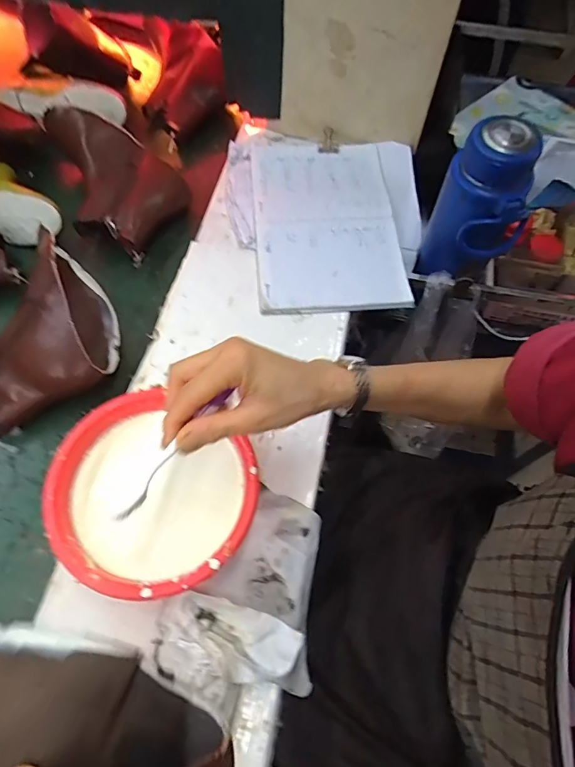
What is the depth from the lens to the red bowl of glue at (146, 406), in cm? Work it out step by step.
Opposite edges: (42, 494), (260, 494)
Actual size parallel to the image plane ~ 21.8 cm
Apparent size = 260 - 42 = 218 px
Focal length ~ 460 px
Depth = focal length * actual size / apparent size = 460 * 21.8 / 218 = 46.0 cm
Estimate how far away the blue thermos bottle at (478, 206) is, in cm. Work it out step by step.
Opposite edges: (515, 117), (455, 278)
Actual size parallel to the image plane ~ 21.7 cm
Apparent size = sqrt((515 - 455)**2 + (278 - 117)**2) = 172 px
Depth = focal length * actual size / apparent size = 460 * 21.7 / 172 = 58.0 cm
